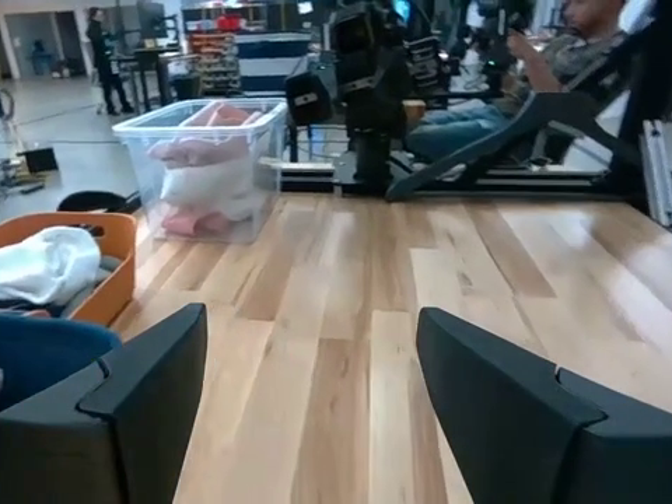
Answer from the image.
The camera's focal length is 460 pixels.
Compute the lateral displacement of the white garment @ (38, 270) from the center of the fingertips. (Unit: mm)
Looks like 205 millimeters left.

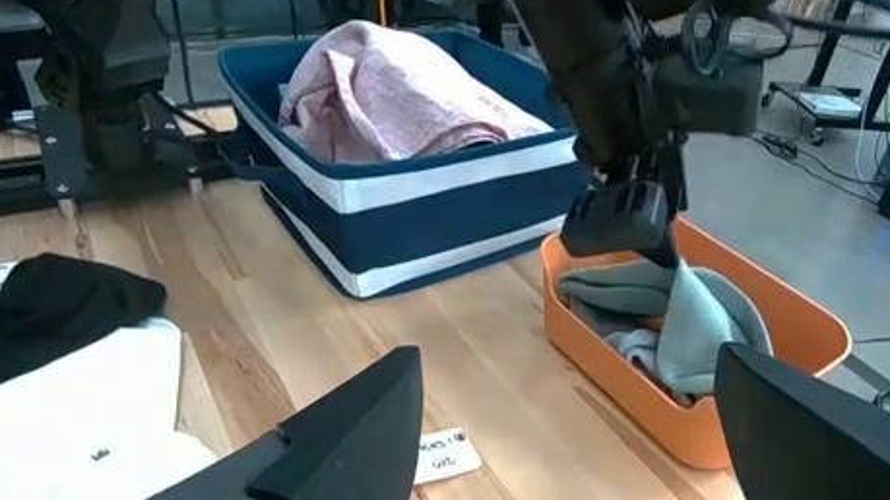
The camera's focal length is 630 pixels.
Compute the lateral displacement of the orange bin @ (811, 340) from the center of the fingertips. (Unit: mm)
Looks like 197 millimeters right.

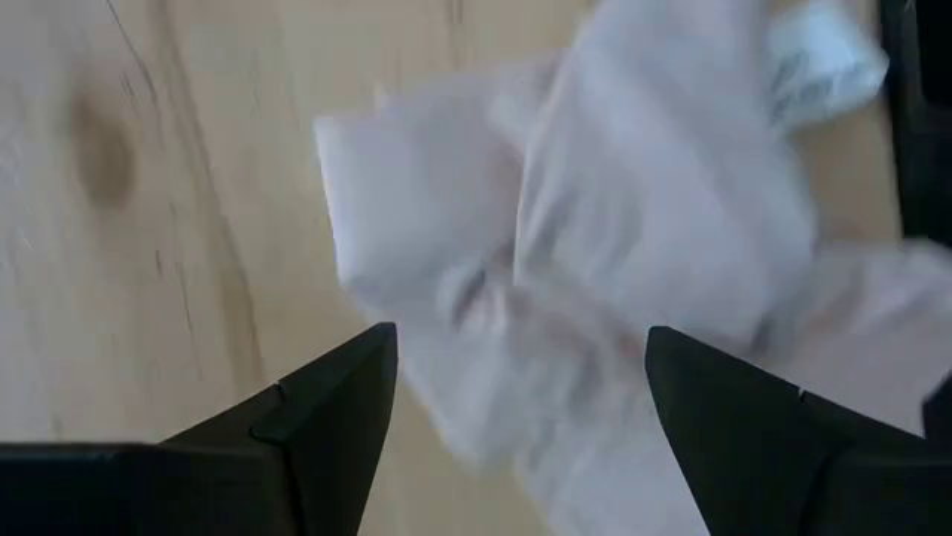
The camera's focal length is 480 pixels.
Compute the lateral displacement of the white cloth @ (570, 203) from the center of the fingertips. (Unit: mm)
Looks like 13 millimeters right.

